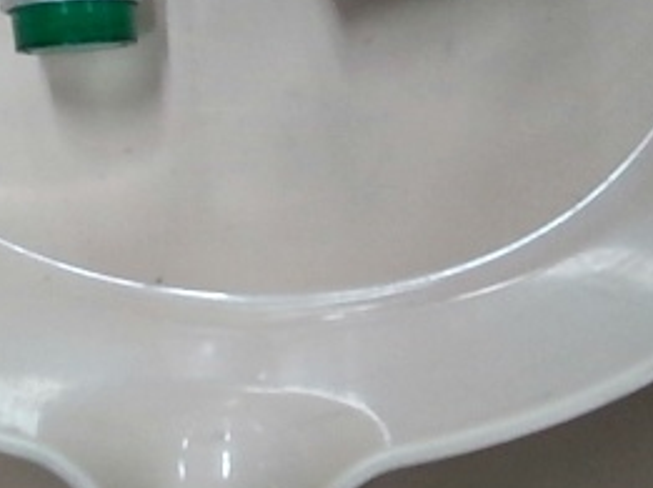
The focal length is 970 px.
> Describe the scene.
A close, slightly blurry view shows a pale, glossy surface with a curved ridge and a raised rim, like part of a tray or basin. A green cap-like object pokes in at the top left, and a dark shadow or object sits at the top edge. Bright reflections shine along the curve and near the bottom.
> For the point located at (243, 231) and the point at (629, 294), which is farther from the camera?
the point located at (243, 231)
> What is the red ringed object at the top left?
The ringed object at the top left is green, not red, and looks like a cap or the end of a container.
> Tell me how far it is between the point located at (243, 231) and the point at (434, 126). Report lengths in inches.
Estimated: 2.0 inches.
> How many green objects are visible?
Just one.
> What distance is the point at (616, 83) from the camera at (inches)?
8.6 inches.
